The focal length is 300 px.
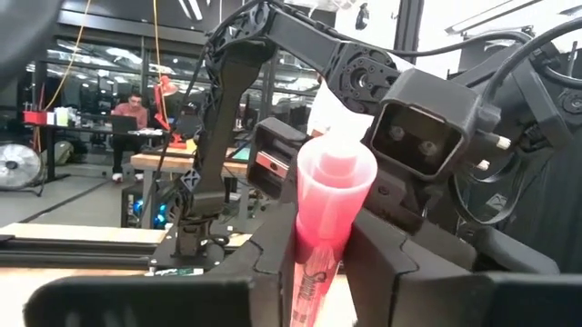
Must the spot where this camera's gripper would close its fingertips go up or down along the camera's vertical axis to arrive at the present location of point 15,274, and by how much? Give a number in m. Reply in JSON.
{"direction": "down", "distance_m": 0.152}

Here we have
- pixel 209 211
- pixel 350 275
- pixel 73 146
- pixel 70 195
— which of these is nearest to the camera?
pixel 350 275

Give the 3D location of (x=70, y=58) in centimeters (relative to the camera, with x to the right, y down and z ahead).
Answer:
(-291.2, -141.2, 381.3)

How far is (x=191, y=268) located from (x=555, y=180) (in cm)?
222.4

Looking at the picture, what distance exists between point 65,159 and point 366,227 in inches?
199.67

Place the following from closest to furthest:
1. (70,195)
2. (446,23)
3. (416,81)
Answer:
(416,81)
(70,195)
(446,23)

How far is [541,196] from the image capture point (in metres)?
1.882

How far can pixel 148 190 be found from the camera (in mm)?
1675

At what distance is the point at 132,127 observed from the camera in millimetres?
3523

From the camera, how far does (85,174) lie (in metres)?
4.170

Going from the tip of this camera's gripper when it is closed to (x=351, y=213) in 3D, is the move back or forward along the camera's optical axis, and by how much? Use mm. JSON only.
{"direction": "back", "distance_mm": 32}

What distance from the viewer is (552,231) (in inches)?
71.34

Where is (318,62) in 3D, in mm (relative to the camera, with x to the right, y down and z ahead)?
(27, -110, 310)

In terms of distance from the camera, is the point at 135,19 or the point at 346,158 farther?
the point at 135,19

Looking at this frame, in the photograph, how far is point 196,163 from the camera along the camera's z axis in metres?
0.499

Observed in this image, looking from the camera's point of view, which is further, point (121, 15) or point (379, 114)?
point (121, 15)

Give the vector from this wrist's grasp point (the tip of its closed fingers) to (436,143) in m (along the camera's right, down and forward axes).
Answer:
(0.068, -0.032, 0.050)

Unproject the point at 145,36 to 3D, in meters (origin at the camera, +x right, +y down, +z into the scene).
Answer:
(-1.970, -1.738, 3.915)

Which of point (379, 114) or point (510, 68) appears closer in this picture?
point (379, 114)

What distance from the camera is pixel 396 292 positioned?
0.060 meters

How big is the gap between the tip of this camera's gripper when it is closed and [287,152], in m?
0.103

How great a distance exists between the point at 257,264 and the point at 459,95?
145 mm

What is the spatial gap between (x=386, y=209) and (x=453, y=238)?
0.040 metres

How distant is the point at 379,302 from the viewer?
0.068 metres

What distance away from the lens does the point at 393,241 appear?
0.242ft

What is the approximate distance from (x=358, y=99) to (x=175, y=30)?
4429mm

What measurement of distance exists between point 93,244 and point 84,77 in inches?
167.49
